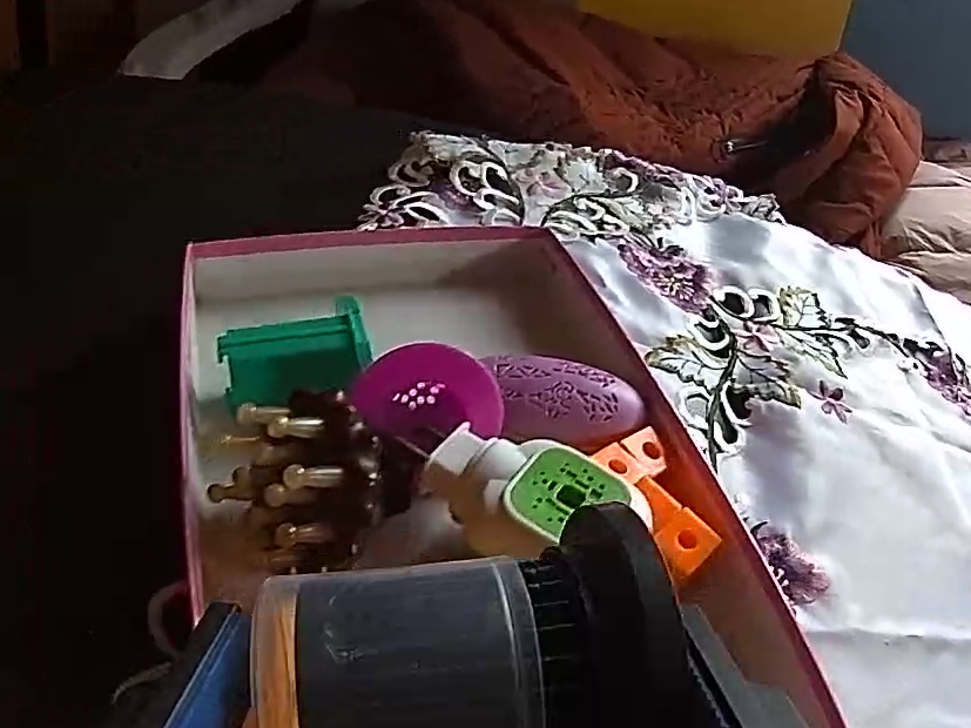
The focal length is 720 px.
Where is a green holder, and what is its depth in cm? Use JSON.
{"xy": [298, 352], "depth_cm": 27.1}
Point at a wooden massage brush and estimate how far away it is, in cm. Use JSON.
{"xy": [310, 482], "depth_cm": 20.7}
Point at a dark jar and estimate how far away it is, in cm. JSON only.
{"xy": [422, 681], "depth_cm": 10.0}
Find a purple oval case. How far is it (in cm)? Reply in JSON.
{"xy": [568, 399], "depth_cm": 28.5}
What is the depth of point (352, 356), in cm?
27.5
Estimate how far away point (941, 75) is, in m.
0.812
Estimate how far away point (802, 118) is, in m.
0.701
